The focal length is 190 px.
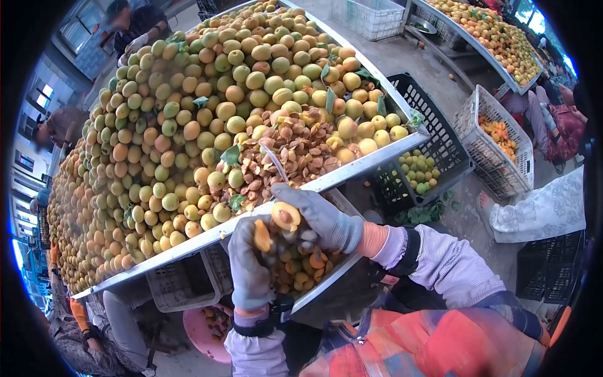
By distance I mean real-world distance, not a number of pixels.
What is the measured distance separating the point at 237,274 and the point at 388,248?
0.696 ft

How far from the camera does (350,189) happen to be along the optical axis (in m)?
0.832

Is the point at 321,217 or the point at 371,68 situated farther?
the point at 371,68

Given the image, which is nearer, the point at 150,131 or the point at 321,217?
the point at 321,217

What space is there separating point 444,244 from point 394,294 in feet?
0.757

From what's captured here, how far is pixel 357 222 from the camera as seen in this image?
256 millimetres

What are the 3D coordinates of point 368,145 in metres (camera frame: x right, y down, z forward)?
(0.129, -0.087, 0.372)

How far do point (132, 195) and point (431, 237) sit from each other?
0.652 m

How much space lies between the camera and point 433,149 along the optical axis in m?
0.716

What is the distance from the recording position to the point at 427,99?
0.599m

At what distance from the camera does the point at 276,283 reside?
22.76 inches

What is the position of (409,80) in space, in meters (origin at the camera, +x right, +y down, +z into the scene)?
(0.443, -0.462, 0.643)

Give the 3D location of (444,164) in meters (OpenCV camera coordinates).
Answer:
(0.616, -0.105, 0.685)

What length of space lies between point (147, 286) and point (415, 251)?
36.17 inches

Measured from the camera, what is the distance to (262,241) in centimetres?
25.0

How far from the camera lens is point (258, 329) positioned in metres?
0.232

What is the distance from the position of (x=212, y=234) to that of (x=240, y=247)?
0.156 meters

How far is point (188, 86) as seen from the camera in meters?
0.345

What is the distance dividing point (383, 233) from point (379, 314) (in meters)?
0.223

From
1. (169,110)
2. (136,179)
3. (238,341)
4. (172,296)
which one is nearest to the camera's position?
(238,341)

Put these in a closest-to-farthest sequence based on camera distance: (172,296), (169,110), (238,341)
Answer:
(238,341)
(169,110)
(172,296)

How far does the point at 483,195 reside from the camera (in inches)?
30.44

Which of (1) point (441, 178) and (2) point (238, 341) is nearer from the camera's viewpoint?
(2) point (238, 341)
